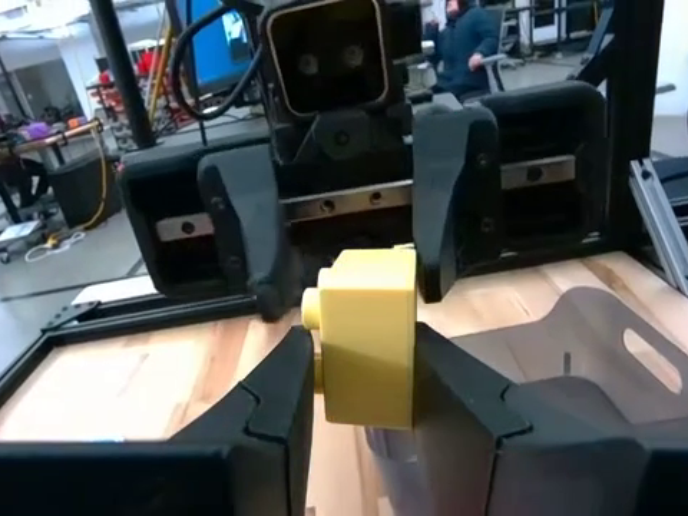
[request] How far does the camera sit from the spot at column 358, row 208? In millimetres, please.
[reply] around 184 millimetres
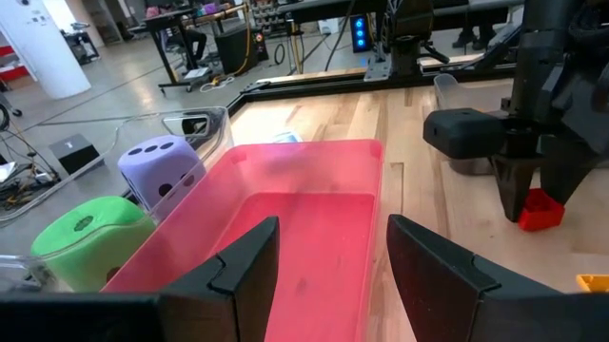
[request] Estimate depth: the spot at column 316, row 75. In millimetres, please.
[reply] around 771 millimetres
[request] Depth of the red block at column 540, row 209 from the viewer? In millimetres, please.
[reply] around 262 millimetres
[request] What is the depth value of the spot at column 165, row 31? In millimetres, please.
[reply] around 4200 millimetres
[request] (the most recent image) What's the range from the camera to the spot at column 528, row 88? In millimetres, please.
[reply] around 229 millimetres
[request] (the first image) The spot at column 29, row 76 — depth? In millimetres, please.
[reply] around 4591 millimetres
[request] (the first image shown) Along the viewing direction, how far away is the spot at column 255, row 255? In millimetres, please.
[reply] around 130 millimetres
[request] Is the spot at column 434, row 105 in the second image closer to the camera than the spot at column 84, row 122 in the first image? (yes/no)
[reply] yes
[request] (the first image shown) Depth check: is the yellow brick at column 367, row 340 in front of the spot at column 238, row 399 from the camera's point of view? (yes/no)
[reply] no
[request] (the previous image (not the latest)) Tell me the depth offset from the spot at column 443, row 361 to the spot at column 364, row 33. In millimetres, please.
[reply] around 92 millimetres
